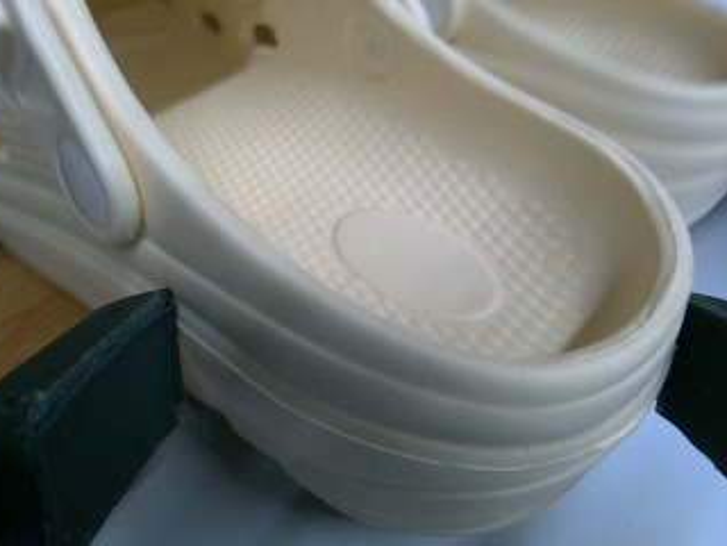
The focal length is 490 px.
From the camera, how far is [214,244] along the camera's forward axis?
7.2 cm

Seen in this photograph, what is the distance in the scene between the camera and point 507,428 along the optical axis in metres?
0.069

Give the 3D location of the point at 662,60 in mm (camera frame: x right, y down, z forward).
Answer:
(99, -71, 160)

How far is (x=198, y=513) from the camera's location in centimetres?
11.5

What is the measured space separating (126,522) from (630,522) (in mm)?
120

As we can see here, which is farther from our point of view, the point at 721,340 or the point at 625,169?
the point at 625,169

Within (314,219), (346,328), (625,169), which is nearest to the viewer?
(346,328)

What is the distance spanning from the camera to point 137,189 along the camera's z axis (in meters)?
0.078

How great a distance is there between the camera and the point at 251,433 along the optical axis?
86 mm

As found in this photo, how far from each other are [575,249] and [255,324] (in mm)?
75

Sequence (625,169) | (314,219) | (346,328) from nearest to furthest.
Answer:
(346,328), (625,169), (314,219)

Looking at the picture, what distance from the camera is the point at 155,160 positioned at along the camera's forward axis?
7.4 cm

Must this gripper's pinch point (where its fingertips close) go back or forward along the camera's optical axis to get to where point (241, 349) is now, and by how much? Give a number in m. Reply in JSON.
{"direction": "back", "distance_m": 0.035}

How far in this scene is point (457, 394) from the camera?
0.214ft

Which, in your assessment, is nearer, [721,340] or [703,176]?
[721,340]

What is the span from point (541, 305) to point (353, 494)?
2.14 inches

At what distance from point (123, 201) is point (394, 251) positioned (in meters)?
0.065

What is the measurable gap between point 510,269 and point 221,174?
0.087 m

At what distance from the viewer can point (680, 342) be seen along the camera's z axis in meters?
0.078

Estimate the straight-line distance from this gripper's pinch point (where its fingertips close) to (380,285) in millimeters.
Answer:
10

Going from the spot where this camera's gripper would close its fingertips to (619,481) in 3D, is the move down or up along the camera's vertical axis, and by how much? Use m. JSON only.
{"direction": "down", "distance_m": 0.046}

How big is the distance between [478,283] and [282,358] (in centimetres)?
5.5

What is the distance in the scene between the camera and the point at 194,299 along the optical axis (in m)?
0.080

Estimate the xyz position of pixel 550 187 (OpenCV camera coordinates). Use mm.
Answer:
(46, -21, 119)

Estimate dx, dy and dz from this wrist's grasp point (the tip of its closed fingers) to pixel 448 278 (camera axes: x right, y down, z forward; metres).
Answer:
(0.008, -0.006, 0.002)

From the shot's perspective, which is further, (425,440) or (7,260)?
(7,260)

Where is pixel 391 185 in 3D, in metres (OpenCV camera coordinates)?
(0.008, -0.025, 0.139)
